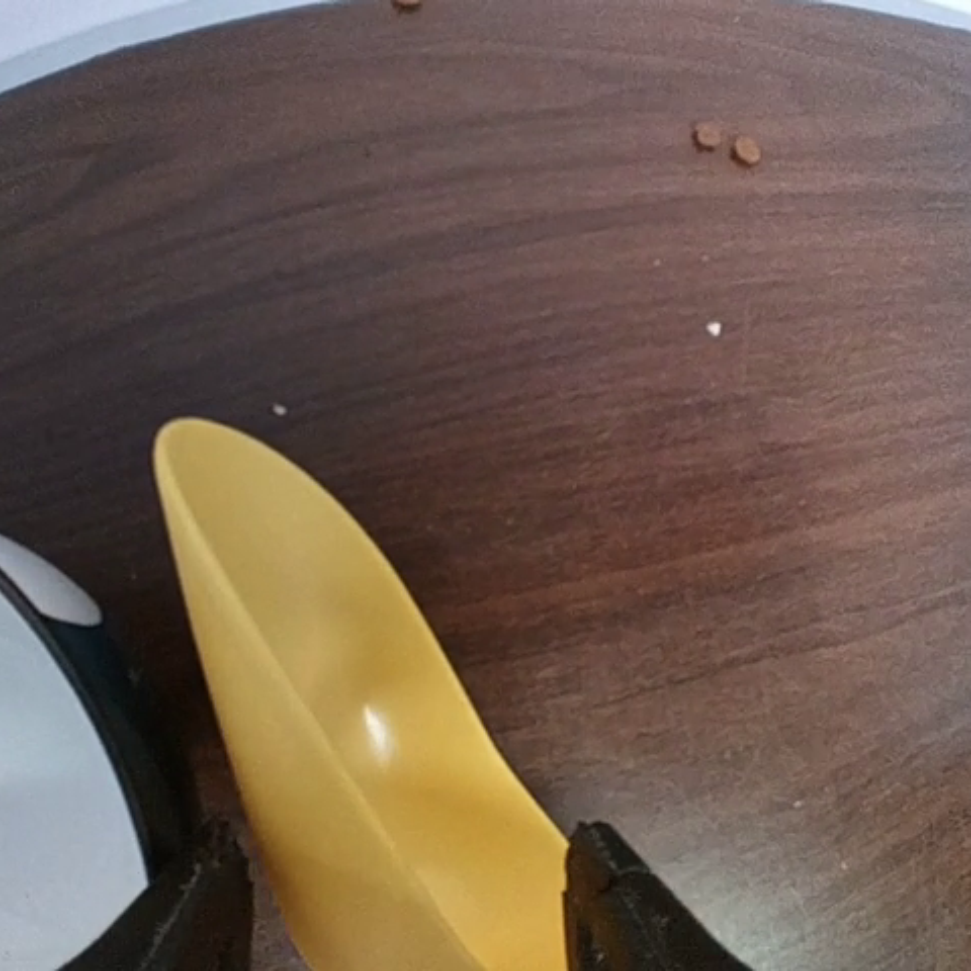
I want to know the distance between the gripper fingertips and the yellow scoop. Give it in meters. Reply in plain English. 0.021 metres, roughly.
